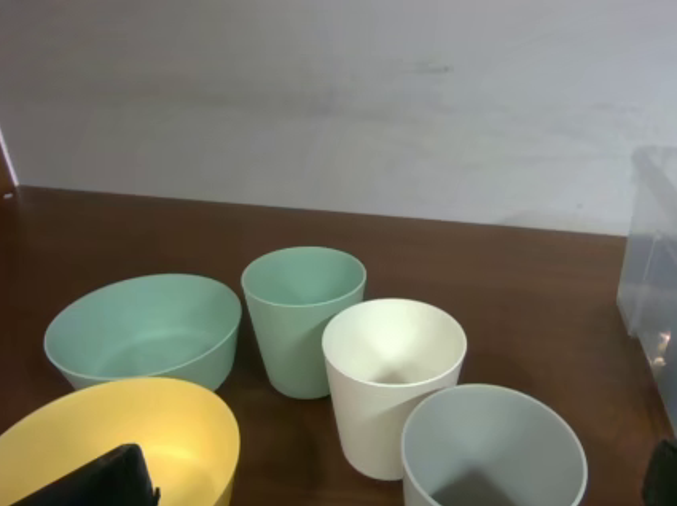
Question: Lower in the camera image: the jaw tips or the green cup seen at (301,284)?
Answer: the jaw tips

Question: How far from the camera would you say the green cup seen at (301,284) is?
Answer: ~372 mm

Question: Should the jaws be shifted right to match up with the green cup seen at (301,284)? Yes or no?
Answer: no

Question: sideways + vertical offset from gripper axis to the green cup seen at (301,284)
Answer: left by 74 mm / down by 89 mm

